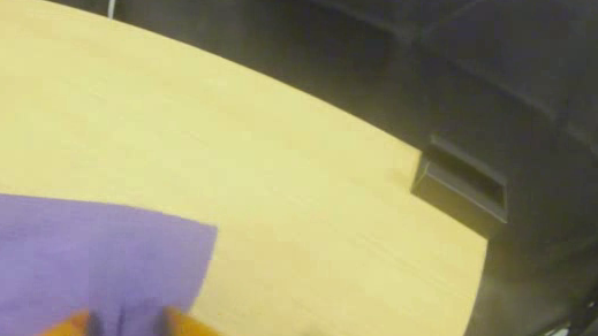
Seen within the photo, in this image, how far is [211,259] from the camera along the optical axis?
0.503 feet

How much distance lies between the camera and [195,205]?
0.556 ft

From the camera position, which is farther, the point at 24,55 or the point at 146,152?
the point at 24,55

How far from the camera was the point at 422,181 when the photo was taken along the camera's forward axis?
0.745 feet

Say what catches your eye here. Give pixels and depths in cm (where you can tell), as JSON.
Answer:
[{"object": "dark box", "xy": [460, 178]}, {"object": "worktop", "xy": [103, 124], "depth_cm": 18.6}]

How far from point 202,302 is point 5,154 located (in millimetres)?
135

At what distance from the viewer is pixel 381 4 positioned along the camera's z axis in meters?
0.44

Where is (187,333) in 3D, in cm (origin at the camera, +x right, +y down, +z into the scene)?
(-3.2, 6.3, 10.9)

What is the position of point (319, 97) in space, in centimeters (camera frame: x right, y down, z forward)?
(3.7, -11.8, 56.1)

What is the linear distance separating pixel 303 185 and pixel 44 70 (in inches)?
7.89

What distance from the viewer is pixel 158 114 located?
8.15 inches

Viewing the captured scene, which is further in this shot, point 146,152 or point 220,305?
point 146,152

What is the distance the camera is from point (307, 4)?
474mm

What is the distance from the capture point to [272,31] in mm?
513

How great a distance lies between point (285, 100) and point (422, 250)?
144 mm

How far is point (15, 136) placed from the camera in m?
0.16

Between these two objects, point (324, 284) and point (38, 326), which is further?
point (324, 284)

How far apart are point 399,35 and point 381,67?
6.0 cm
